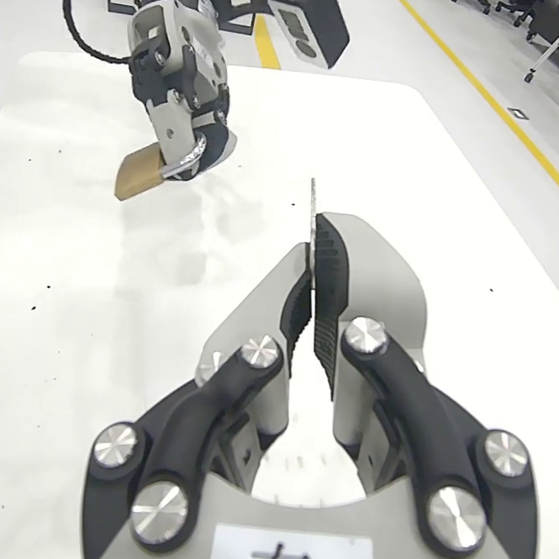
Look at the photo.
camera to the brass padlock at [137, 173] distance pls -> 26.3 cm.
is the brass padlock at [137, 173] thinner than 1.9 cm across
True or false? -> False.
